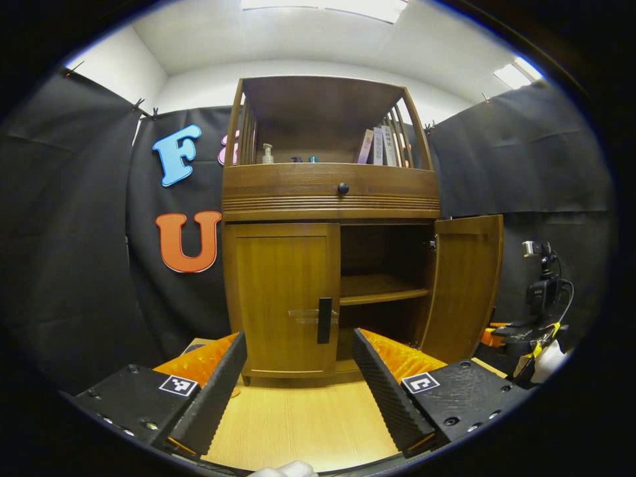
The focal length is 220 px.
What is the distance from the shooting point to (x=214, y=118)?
79.8 cm

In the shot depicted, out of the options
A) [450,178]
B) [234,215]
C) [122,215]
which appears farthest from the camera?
[450,178]

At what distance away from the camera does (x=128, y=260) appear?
0.664 meters

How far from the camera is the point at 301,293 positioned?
441mm

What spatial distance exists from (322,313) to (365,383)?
0.354 metres

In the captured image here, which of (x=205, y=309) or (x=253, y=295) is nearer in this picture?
(x=253, y=295)

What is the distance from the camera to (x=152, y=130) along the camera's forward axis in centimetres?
70.2

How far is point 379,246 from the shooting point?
2.641ft

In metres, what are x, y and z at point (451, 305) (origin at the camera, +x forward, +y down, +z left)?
(0.404, 0.175, -0.318)

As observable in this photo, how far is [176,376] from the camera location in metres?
0.064

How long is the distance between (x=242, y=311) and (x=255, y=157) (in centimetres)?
63.1

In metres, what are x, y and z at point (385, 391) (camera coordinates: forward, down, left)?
(0.072, 0.082, -0.034)

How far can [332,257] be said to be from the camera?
44.5 centimetres

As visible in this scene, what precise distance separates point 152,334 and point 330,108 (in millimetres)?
1376

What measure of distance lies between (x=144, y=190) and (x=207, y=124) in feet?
1.550

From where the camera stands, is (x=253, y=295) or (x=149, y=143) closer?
(x=253, y=295)

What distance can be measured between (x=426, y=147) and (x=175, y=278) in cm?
108.8

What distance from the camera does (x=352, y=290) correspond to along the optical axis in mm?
541

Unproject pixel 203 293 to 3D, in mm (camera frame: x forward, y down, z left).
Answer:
(804, 272, 498)

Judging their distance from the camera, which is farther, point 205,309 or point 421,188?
point 205,309

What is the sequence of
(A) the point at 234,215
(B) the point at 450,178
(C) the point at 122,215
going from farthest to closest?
(B) the point at 450,178, (C) the point at 122,215, (A) the point at 234,215

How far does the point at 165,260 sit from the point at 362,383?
0.938m

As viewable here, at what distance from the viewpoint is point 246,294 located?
43.3 cm
